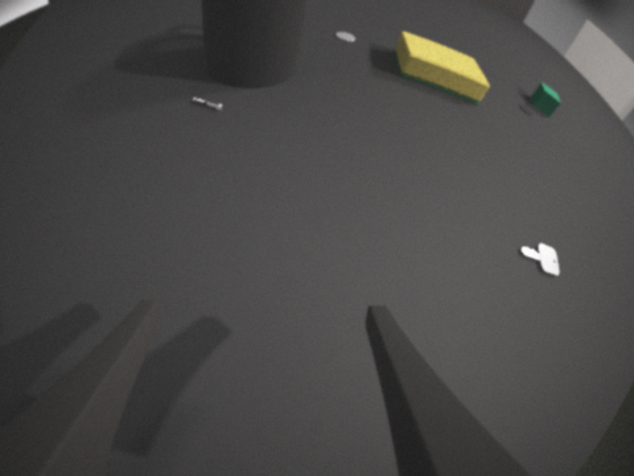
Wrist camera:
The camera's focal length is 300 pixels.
the depth at the point at (519, 15)?
(1) 81.2 centimeters (2) 39.5 centimeters (3) 19.2 centimeters (4) 167.0 centimeters
1
the depth at the key located at (543, 258)?
(1) 20.7 centimeters (2) 37.6 centimeters
1
the depth at the sponge located at (439, 68)?
(1) 13.2 centimeters (2) 26.9 centimeters (3) 6.4 centimeters (4) 55.2 centimeters
2
the depth at the coin located at (345, 36)?
(1) 63.0 centimeters (2) 31.4 centimeters
2
